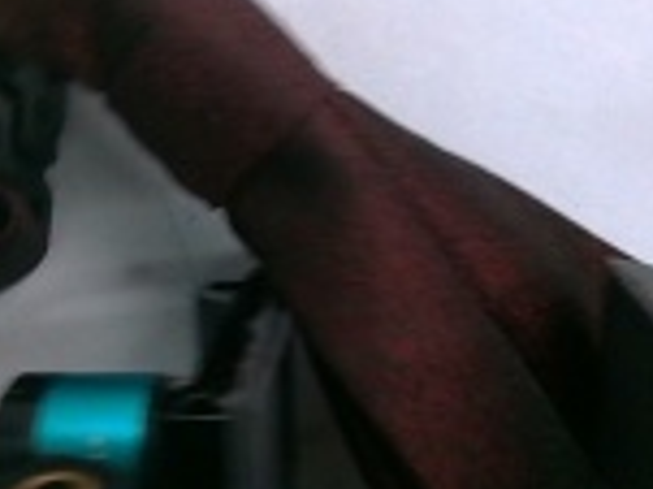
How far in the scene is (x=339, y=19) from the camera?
120 millimetres

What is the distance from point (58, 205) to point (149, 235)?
0.41 inches

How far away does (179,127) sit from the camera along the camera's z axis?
0.267 feet

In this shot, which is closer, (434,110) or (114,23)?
(114,23)

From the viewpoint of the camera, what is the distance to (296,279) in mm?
81

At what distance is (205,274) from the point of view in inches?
4.28

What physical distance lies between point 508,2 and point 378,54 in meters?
0.020

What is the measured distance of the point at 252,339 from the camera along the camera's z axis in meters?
0.080

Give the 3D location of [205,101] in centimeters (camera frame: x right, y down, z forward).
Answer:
(-1.0, -1.2, 8.2)

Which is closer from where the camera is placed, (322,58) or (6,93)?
(6,93)

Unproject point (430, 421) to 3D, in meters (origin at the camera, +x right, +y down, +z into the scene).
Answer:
(0.009, 0.015, 0.077)

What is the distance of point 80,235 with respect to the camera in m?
0.105

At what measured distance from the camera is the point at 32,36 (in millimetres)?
80

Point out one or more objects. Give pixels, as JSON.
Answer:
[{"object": "dark red bow tie", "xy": [309, 144]}]

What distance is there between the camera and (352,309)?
0.079 metres

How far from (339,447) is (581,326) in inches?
1.11

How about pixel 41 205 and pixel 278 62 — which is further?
pixel 41 205
